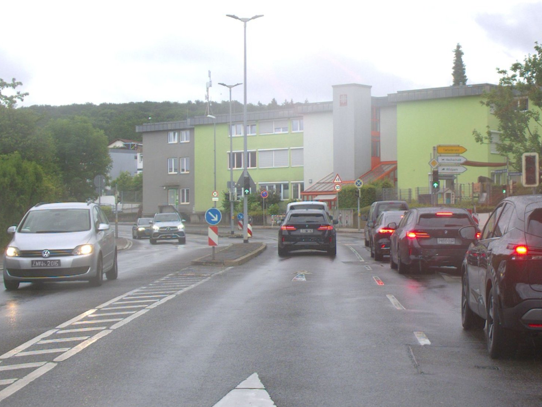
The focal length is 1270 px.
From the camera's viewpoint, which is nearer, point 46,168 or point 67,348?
point 67,348

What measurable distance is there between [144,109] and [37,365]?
70.4ft

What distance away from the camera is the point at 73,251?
23.1 metres

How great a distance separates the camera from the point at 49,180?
163 feet

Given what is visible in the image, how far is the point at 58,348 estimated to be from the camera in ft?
41.0

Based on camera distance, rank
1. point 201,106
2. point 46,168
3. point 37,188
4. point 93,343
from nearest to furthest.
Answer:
point 93,343 < point 201,106 < point 37,188 < point 46,168

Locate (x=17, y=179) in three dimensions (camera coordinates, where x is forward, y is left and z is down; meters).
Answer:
(42.88, 8.58, -0.81)

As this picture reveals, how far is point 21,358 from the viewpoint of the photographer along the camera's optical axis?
38.4ft

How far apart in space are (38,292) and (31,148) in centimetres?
3415

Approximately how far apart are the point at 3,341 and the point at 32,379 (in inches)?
121

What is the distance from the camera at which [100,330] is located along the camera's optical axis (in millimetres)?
14383

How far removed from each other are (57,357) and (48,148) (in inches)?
1849

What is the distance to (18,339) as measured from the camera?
1346 cm

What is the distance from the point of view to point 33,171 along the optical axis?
4697cm

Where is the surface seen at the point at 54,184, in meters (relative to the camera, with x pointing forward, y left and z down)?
(50.39, 8.61, -0.75)

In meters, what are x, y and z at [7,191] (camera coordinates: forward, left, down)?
(42.06, 8.76, -0.38)

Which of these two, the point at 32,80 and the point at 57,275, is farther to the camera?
the point at 32,80

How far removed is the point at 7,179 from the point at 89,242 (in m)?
19.8

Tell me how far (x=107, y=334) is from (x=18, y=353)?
1.84 meters

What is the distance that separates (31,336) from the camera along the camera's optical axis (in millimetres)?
13887

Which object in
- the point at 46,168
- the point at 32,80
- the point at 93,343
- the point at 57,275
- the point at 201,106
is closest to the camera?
the point at 93,343

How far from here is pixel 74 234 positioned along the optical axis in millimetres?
23388

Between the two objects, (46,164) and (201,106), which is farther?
(46,164)
